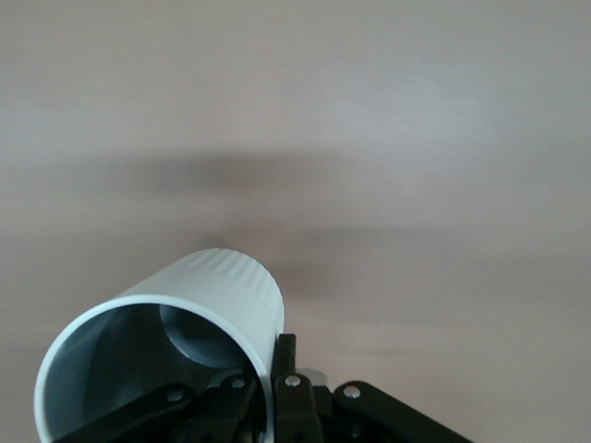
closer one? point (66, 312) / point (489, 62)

Point (489, 62) is nearer.

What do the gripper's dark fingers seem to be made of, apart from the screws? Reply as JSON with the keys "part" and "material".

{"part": "gripper fingers", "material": "black plastic or metal"}

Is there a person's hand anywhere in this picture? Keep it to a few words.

No, none in view

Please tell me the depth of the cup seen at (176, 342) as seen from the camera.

19.7 cm.

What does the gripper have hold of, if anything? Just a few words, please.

a white cup-like cylinder

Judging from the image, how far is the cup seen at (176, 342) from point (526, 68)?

Roughly 25.8 cm.

